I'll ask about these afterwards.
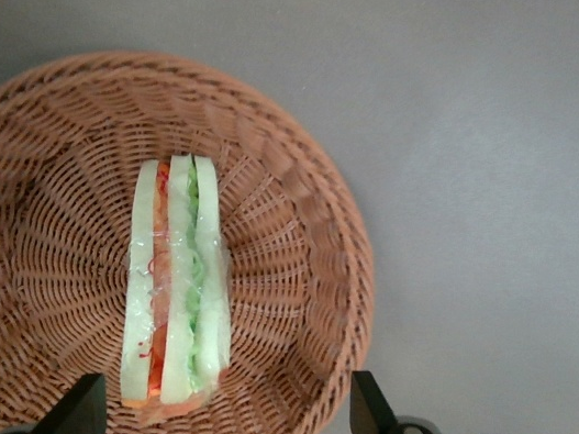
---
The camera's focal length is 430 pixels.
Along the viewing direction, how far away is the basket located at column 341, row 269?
In camera coordinates, the basket located at column 341, row 269 has a depth of 0.264 metres.
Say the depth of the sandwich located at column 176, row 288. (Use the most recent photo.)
Relative to the camera, the sandwich located at column 176, row 288 sits at a depth of 0.219 metres.
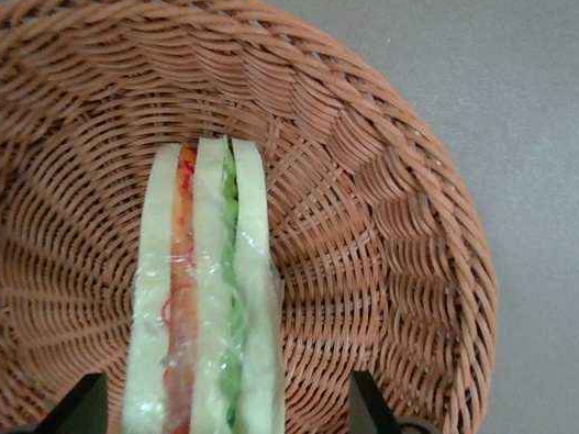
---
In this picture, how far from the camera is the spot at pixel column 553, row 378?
The distance from the camera to the spot at pixel column 553, row 378 comes out to 0.232 metres.
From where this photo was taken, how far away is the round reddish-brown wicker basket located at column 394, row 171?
The depth of the round reddish-brown wicker basket located at column 394, row 171 is 0.169 metres.
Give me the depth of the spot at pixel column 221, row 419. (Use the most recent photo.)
The distance from the camera to the spot at pixel column 221, row 419 comes out to 0.130 metres.
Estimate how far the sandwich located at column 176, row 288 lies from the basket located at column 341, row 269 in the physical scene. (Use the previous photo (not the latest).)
The estimated distance from the sandwich located at column 176, row 288 to the basket located at column 341, row 269 is 0.101 metres.
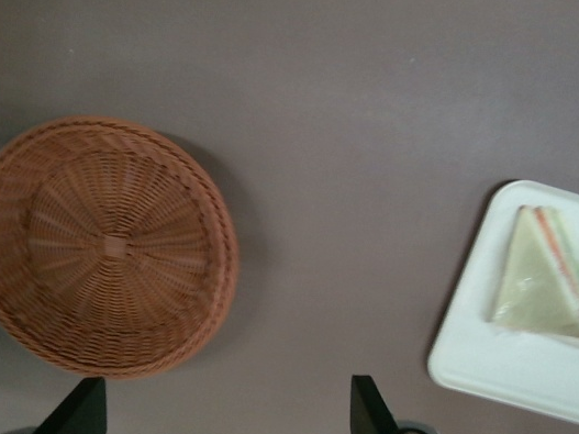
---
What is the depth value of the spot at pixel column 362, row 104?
Looking through the camera, the spot at pixel column 362, row 104 is about 0.464 metres away.
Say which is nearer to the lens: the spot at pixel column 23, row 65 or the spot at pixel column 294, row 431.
For the spot at pixel column 23, row 65 versus the spot at pixel column 294, row 431, closer to the camera is the spot at pixel column 23, row 65.
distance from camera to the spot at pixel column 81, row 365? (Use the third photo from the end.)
The z-distance from the camera to the spot at pixel column 81, row 365 is 0.317 metres.
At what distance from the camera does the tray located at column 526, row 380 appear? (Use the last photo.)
In camera coordinates, the tray located at column 526, row 380 has a depth of 0.525 metres.
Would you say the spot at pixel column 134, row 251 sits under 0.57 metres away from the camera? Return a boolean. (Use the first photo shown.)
True
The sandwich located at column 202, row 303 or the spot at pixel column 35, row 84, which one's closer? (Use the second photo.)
Between the spot at pixel column 35, row 84 and the sandwich located at column 202, row 303, the one that comes first in depth is the sandwich located at column 202, row 303.
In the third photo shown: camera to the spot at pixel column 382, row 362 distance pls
From the lens, the spot at pixel column 382, row 362 is about 0.529 metres away.
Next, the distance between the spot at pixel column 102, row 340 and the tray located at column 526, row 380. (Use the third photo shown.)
The straight-line distance between the spot at pixel column 102, row 340 and the tray located at column 526, row 380 is 0.515 metres.
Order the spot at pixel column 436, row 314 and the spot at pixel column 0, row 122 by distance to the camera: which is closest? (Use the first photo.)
Of the spot at pixel column 436, row 314 and the spot at pixel column 0, row 122, the one in front from the camera's view is the spot at pixel column 0, row 122.
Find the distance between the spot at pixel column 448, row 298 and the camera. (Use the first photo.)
The camera sees the spot at pixel column 448, row 298 at a depth of 0.315 metres.
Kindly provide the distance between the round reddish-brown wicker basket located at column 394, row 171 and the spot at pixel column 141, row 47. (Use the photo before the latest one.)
The actual distance between the round reddish-brown wicker basket located at column 394, row 171 and the spot at pixel column 141, row 47 is close to 0.116 metres.
